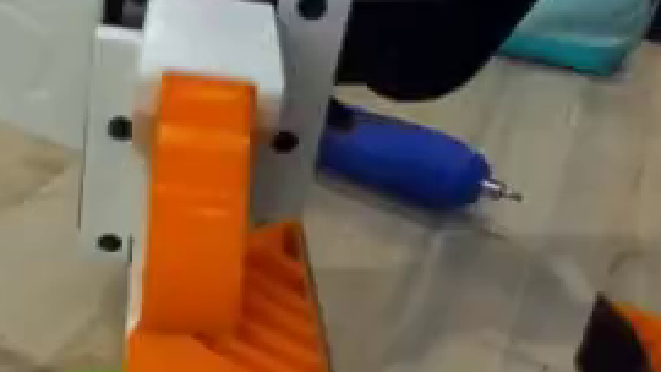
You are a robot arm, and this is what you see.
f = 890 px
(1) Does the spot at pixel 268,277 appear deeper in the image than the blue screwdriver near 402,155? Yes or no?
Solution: No
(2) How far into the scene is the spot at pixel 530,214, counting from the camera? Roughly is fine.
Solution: 58 centimetres
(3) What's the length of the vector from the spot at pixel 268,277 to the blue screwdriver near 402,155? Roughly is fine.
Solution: 42 centimetres
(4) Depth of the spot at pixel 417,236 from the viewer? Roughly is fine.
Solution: 53 centimetres
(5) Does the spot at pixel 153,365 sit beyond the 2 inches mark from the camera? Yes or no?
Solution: Yes
